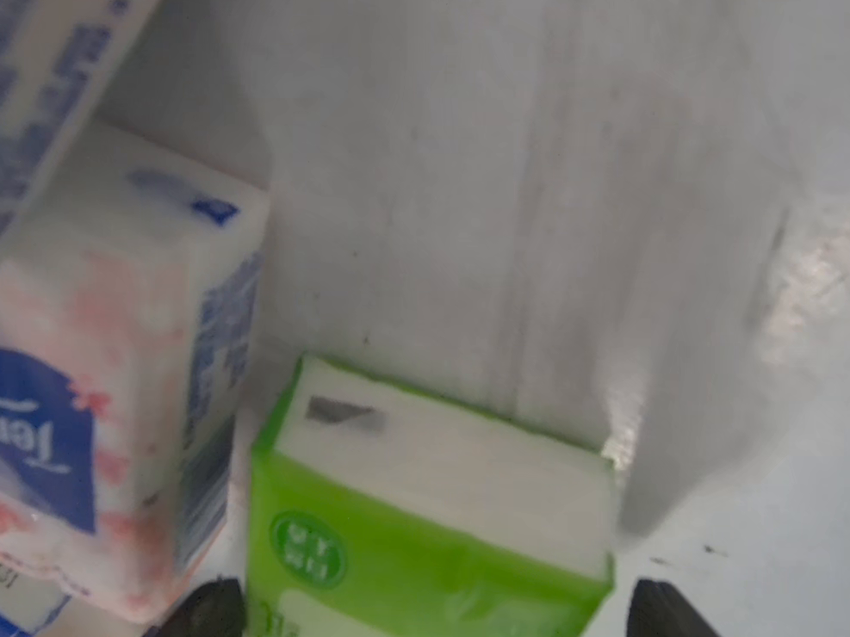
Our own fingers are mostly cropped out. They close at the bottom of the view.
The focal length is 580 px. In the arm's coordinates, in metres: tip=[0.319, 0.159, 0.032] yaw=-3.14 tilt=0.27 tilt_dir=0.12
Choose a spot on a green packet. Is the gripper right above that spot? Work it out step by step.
Green packet: pixel (432, 518)
Going straight down, the gripper lands at: (441, 614)
Error right in the picture ~ 0.000 m
Error up in the picture ~ 0.028 m
Picture right, in the arm's axes = (cos(yaw), sin(yaw)) = (cos(-3.14), sin(-3.14)) = (-1.000, -0.002)
Picture up, in the arm's axes = (-sin(yaw), cos(yaw)) = (0.002, -1.000)
Move = error right * picture right + error up * picture up = 0.000 * (-1.000, -0.002) + 0.028 * (0.002, -1.000) = (0.000, -0.028) m
Target = tip + move = (0.319, 0.159) + (0.000, -0.028) = (0.319, 0.131) m
Distance to move = sqrt(0.000**2 + (-0.028)**2) = 0.028 m
Lined up (within 0.02 m)? 0.028 >= 0.02, so no
